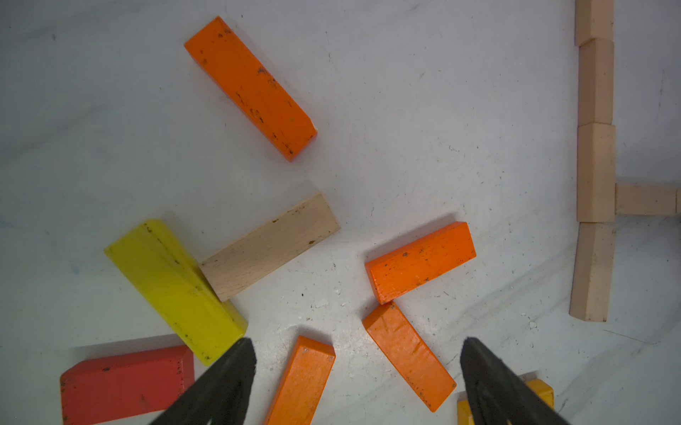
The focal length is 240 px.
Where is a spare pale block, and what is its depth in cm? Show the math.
Location: (271, 246)
Edges: (258, 227), (282, 265)
Apparent span = √((282 - 258)² + (265 - 227)²) = 45 px
True span ≈ 2.8 cm
Depth = focal length × true span / apparent span = 240 × 2.8 / 45 = 14.9 cm
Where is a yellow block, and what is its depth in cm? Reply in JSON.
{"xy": [172, 287], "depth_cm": 14.4}
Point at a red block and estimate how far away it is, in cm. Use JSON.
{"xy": [125, 382], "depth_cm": 14.0}
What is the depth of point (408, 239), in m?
0.196
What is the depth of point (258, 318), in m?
0.169
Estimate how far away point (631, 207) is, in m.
0.240
